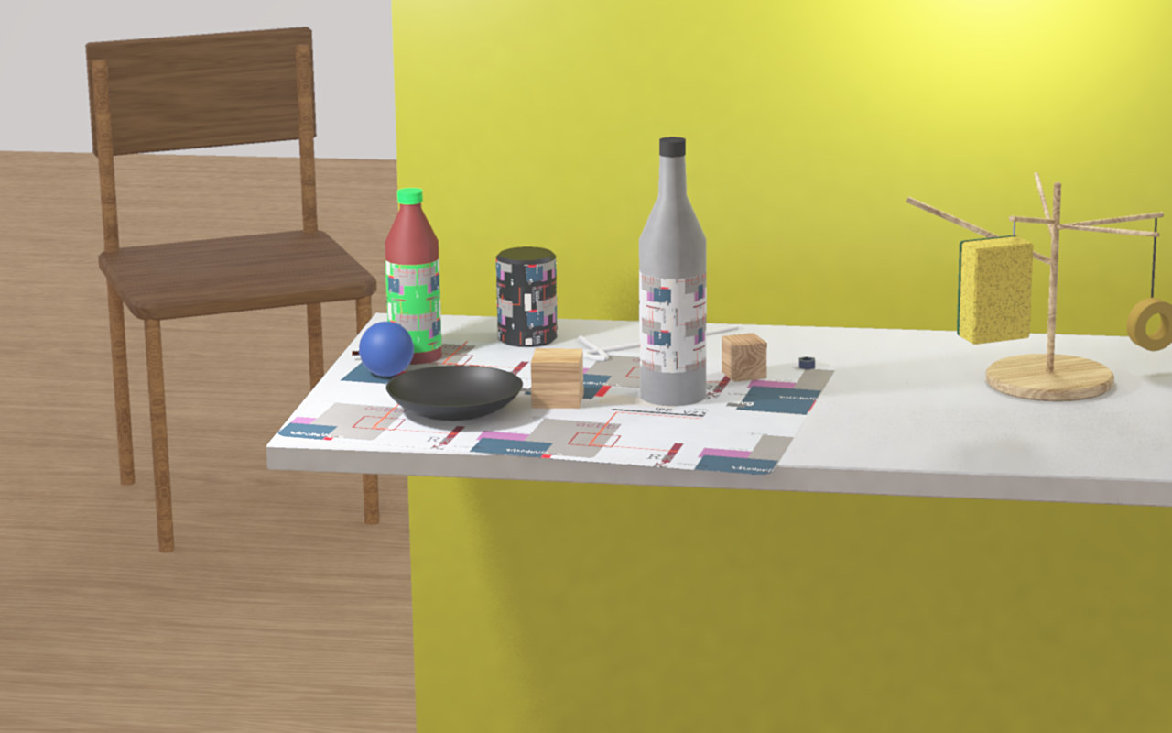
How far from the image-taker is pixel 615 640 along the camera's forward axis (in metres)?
3.694

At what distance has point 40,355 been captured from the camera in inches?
232.07

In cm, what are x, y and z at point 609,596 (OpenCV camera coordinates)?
(3.2, 31.8, 367.6)

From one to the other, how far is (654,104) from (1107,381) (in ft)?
2.461

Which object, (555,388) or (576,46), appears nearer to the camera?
(555,388)

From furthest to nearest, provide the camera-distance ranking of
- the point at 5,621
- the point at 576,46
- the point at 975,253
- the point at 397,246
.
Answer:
the point at 5,621 → the point at 576,46 → the point at 397,246 → the point at 975,253

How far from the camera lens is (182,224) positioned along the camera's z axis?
275.82 inches

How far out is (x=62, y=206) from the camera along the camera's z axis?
23.678ft

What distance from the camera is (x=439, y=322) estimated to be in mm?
3188

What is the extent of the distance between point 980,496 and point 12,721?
6.074ft

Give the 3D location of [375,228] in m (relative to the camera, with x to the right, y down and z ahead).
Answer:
(-0.550, -0.361, 6.942)

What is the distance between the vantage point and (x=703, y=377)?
302.8 centimetres

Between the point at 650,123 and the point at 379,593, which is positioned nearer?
the point at 650,123

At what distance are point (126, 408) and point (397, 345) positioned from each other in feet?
6.673

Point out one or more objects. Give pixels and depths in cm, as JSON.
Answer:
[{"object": "nut", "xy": [807, 363], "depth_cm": 313.8}]

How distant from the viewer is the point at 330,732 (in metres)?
4.005

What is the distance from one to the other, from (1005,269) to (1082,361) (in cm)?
27.3

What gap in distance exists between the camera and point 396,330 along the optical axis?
10.212 ft
